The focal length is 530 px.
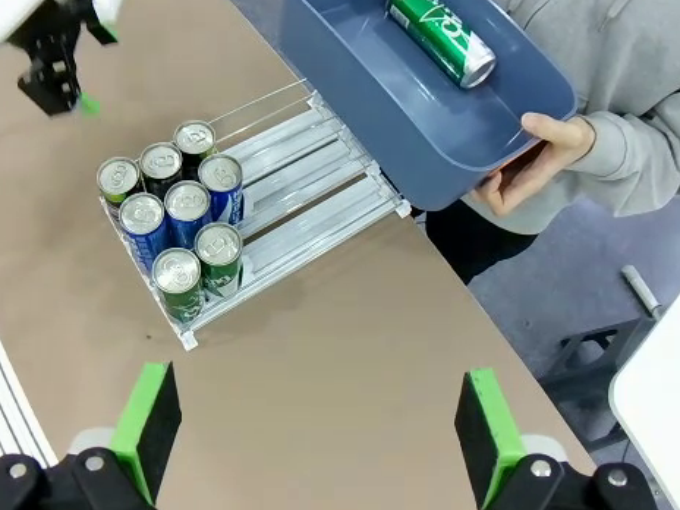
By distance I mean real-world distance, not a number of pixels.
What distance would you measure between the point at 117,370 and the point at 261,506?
24.7 cm

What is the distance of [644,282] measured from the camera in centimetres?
188.1

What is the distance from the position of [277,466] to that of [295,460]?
0.023m

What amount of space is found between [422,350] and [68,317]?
0.476 metres

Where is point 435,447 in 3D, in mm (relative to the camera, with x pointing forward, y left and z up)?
(654, -127, -252)

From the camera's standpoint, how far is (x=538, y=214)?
0.787 m

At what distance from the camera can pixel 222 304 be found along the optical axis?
26.40 inches

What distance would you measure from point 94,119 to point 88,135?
32 mm

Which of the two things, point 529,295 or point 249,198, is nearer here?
point 249,198

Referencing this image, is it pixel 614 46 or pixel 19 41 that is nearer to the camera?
pixel 19 41

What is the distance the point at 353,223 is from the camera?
2.465 ft

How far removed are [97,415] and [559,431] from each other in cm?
62.8

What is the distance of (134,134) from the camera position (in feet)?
2.457

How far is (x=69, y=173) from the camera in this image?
2.310 ft

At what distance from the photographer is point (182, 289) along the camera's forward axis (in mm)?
533

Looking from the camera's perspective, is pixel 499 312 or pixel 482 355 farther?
pixel 499 312

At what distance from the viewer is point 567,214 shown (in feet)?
6.506

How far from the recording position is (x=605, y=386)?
1362 mm

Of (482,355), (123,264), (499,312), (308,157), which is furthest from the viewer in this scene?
(499,312)

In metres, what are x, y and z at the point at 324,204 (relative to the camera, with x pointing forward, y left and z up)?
(0.754, 0.022, 0.072)

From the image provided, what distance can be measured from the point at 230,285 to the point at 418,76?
13.30 inches

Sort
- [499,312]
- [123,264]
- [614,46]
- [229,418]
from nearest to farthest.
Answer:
1. [614,46]
2. [229,418]
3. [123,264]
4. [499,312]

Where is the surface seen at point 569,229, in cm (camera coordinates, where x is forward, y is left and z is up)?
(195.7, -90.9, 9.4)
